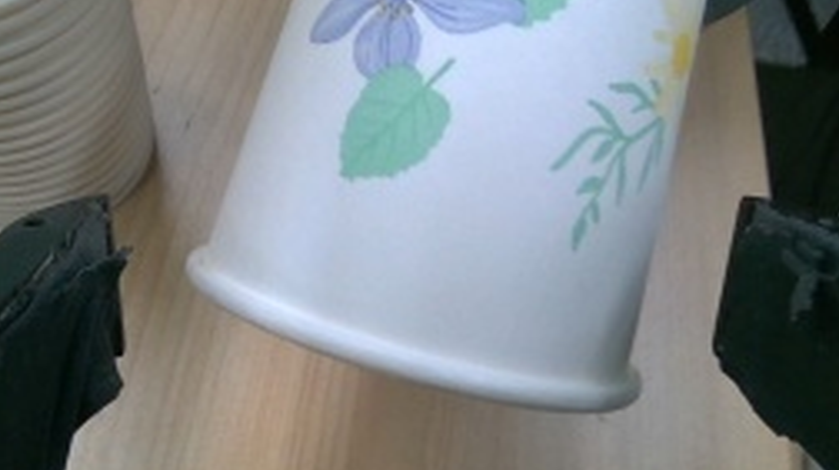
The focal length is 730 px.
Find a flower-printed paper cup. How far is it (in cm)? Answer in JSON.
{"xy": [431, 241], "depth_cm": 8.9}
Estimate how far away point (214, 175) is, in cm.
23.8
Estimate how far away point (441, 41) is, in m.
0.089
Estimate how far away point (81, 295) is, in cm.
8.6
